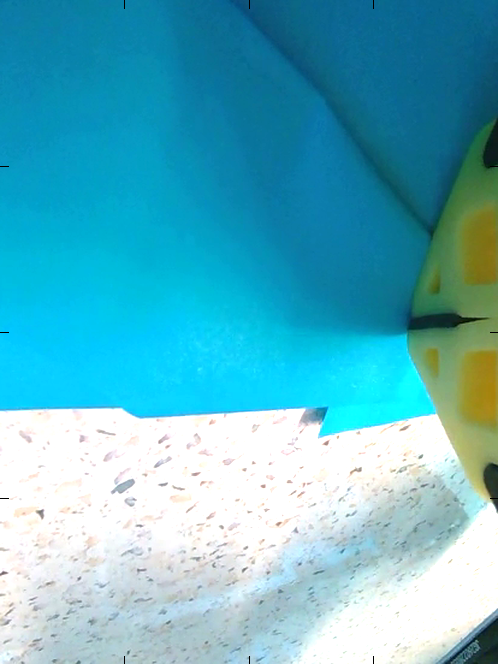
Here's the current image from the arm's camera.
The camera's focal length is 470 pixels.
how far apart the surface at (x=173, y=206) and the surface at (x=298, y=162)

1.7 centimetres

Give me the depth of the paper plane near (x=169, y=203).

6.0 centimetres

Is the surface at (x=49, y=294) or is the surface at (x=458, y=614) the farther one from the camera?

the surface at (x=458, y=614)

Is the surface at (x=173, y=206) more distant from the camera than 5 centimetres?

yes

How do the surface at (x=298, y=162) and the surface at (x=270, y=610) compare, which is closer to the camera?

the surface at (x=298, y=162)

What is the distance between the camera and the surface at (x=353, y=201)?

6.8 centimetres

